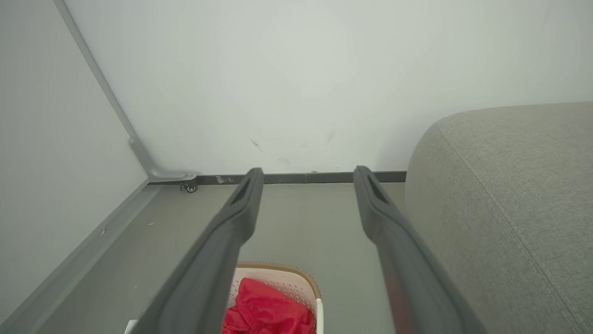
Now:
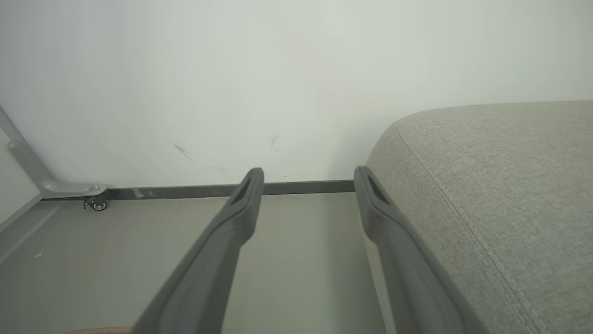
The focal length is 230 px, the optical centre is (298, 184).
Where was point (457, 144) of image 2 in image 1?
[483, 137]
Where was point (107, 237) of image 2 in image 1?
[199, 212]
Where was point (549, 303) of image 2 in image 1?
[526, 231]
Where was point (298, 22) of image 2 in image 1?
[357, 41]
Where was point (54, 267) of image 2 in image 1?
[164, 232]
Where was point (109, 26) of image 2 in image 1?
[212, 52]
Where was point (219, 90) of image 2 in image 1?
[290, 97]
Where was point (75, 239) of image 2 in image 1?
[176, 212]
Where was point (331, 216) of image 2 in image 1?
hidden
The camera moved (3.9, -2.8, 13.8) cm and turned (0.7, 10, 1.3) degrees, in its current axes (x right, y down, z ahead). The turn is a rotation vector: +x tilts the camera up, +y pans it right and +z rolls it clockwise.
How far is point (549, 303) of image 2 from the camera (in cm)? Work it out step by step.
In image 1: (526, 231)
Lens distortion: too large to triangulate
Depth ≈ 13.9 cm
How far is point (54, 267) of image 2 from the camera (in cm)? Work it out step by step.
In image 1: (164, 232)
Lens distortion: too large to triangulate
Depth ≈ 57.4 cm
